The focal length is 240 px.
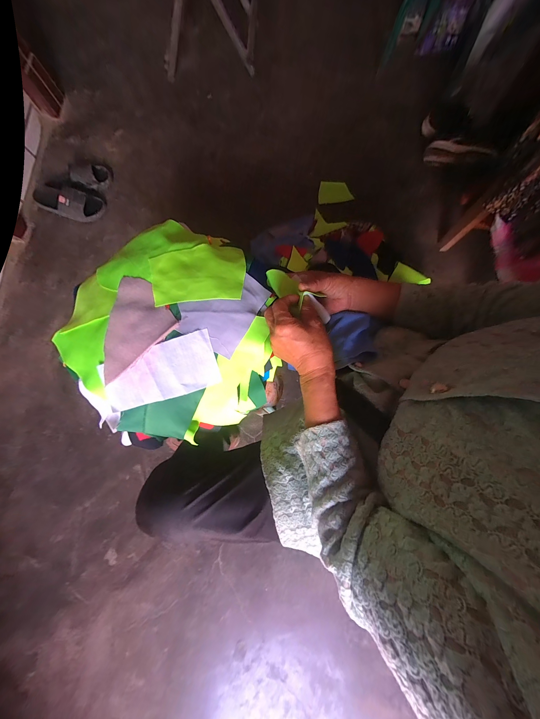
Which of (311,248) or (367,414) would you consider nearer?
(367,414)

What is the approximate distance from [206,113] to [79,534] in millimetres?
1777

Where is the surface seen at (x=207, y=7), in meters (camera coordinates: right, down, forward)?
(-0.281, -1.581, 1.090)

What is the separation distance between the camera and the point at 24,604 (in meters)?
0.685

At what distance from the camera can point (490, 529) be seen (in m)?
0.158

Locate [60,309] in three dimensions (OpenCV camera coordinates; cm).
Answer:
(-78.5, -18.9, 91.1)

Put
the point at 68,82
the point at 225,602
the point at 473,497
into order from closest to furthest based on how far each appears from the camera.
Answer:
the point at 473,497
the point at 225,602
the point at 68,82

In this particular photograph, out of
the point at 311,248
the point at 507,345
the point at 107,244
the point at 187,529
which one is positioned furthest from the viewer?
the point at 107,244

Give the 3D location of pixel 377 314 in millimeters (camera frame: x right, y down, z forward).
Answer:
(180, -74, 405)

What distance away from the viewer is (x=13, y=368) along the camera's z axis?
848 mm

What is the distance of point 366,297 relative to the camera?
395mm

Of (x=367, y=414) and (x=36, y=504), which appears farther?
(x=36, y=504)

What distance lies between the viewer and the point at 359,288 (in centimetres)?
39.1

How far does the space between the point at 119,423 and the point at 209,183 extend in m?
1.287

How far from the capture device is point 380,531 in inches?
8.81

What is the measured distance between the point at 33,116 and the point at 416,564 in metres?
1.970

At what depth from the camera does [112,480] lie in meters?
0.764

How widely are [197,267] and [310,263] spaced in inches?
23.16

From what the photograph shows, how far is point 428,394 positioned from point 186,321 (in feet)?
1.017

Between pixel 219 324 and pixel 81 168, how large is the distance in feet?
4.037

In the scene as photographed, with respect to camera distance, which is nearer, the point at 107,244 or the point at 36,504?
the point at 36,504

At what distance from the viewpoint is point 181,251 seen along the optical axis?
389mm

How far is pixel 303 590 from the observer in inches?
27.35
